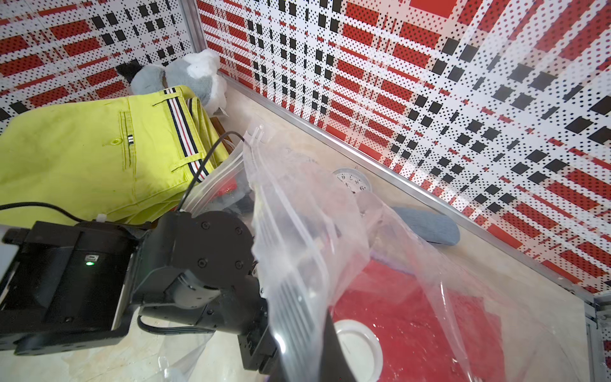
Q: Depth reading at pixel (344, 26)? Answer in m.
A: 0.440
Q: What's the range from the camera to pixel (373, 95)? Answer in m.
A: 0.495
Q: distance from camera to pixel (171, 16)? Answer in m.
A: 0.626
Q: Say the depth of pixel (557, 303). Answer in m.
A: 0.426
Q: Of pixel (153, 37) and pixel (178, 126), which lies nearer to the camera?
A: pixel (178, 126)
Q: In this image, is pixel (384, 46) over 0.2 m away from the camera?
A: yes
Q: Measure pixel (557, 303) to pixel (373, 95), straight line. Answer in m.
A: 0.546
